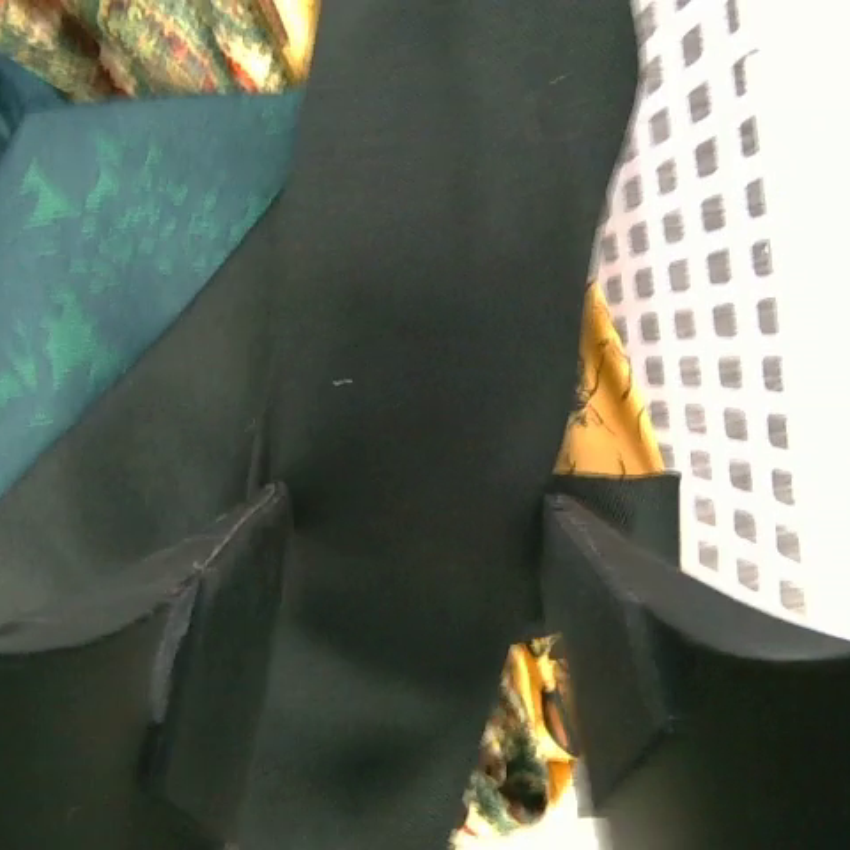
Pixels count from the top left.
The cloth at 131,48 — left of the gripper or not? True or false?
Answer:
true
Would the gripper still be short of the cloth at 131,48 after advancing 9.9 cm in the direction it points? True or false?
Answer:
false
